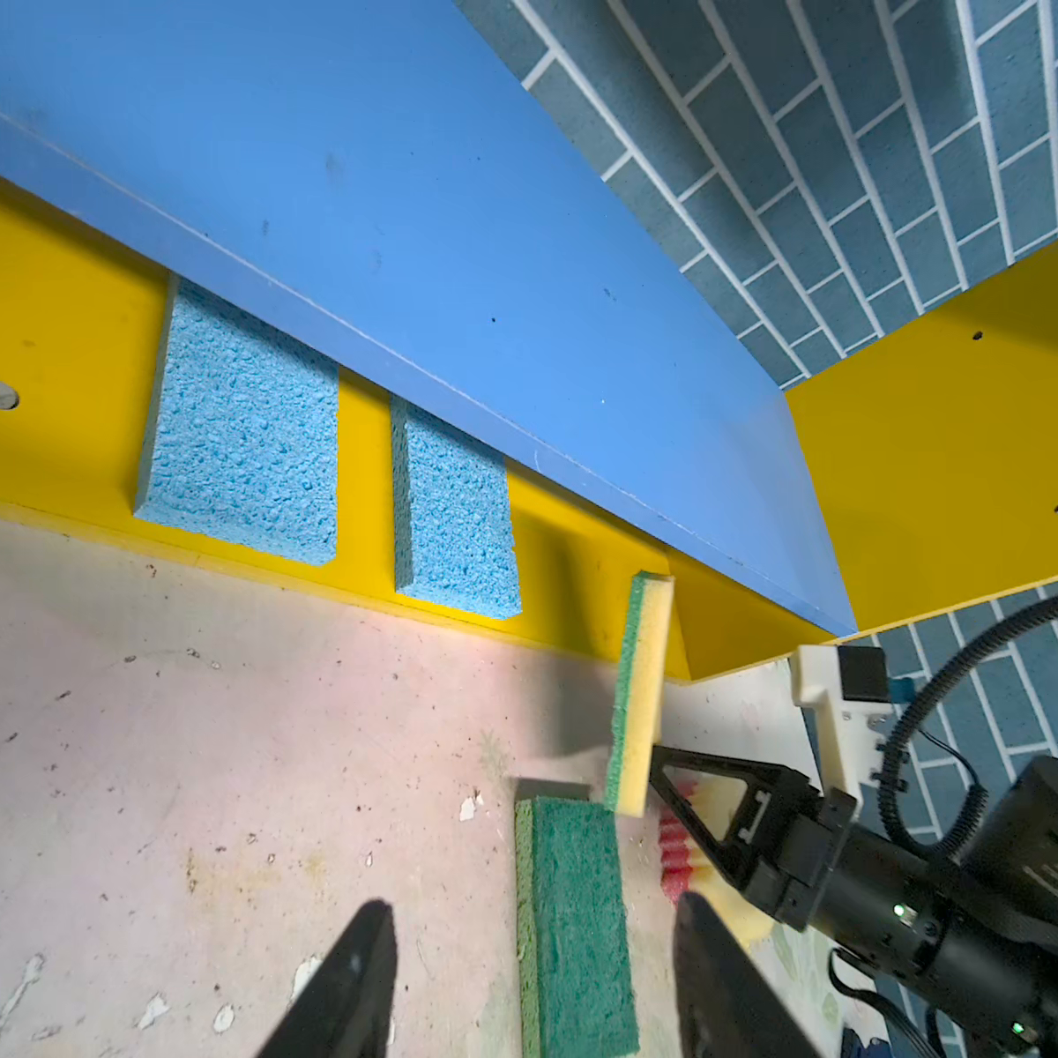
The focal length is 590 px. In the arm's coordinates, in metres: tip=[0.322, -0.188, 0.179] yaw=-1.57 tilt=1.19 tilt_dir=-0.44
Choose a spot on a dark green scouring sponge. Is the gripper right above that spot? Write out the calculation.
Dark green scouring sponge: pixel (571, 916)
Going straight down, the gripper lands at: (137, 943)
Offset right in the picture ≈ 0.194 m
Offset up in the picture ≈ 0.012 m
Picture right, in the arm's axes = (cos(yaw), sin(yaw)) = (cos(-1.57), sin(-1.57)) = (0.001, -1.000)
Picture up, in the arm's axes = (-sin(yaw), cos(yaw)) = (1.000, 0.001)
Move = offset right × picture right + offset up × picture up = 0.194 × (0.001, -1.000) + 0.012 × (1.000, 0.001) = (0.012, -0.194) m
Goal = tip + move = (0.322, -0.188) + (0.012, -0.194) = (0.334, -0.382) m
Length of the move = √(0.012² + (-0.194)²) = 0.194 m
Lined up (within 0.02 m)? 0.194 ≥ 0.02, so no
